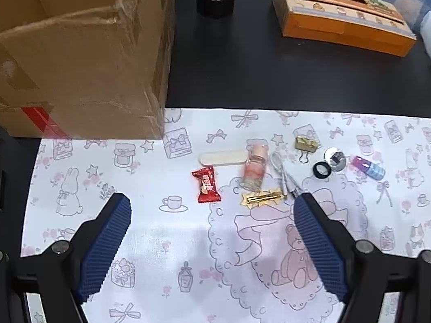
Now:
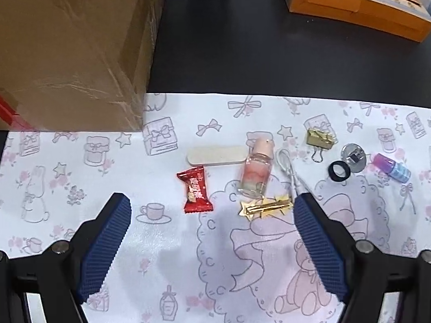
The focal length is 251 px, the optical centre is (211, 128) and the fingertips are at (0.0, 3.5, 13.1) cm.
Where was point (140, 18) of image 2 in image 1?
[162, 48]
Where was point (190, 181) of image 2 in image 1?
[203, 177]
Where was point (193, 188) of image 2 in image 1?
[205, 183]
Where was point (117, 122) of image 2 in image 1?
[143, 132]
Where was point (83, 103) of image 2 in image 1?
[116, 117]
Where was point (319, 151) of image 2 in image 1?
[305, 154]
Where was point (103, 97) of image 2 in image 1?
[136, 112]
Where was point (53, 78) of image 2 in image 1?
[96, 97]
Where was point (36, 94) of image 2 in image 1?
[76, 108]
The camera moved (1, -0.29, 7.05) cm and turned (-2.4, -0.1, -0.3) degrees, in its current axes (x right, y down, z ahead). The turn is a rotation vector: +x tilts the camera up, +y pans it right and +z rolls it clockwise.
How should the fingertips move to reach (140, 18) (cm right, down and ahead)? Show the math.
Match in image 1: (162, 48)
Lens distortion: too large to triangulate
Estimated depth ≈ 22.9 cm
Right of the camera ≈ -7.3 cm
Down from the camera ≈ -11.2 cm
Offset = (right, down, depth) − fingertips = (-7.3, -11.2, 22.9) − (0.0, 3.5, 13.1) = (-7.3, -14.7, 9.8) cm
Would the fingertips close on that exact spot? no
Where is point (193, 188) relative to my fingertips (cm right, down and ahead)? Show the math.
Match in image 1: (205, 183)
Lens distortion: small
Corrected for the turn = (205, 183) rotated by (2.4, 0.1, 0.3) degrees = (205, 172)
Shift in y = 172 − 188 = -16 px
Pixels from centre = 172 − 128 = 44 px
Depth = (focal length × move down − pixels from centre × move ahead) ÷ shift = (251 × (-0.29) − 44 × 7.05) ÷ (-16) = (-72.79 − 310.2) ÷ (-16) = -382.99 ÷ (-16) = 23.9 cm
Right of the camera ≈ -1.8 cm
Down from the camera ≈ 5.9 cm
Offset = (right, down, depth) − fingertips = (-1.8, 5.9, 23.9) − (0.0, 3.5, 13.1) = (-1.8, 2.4, 10.8) cm
Would the fingertips close on that exact spot? no
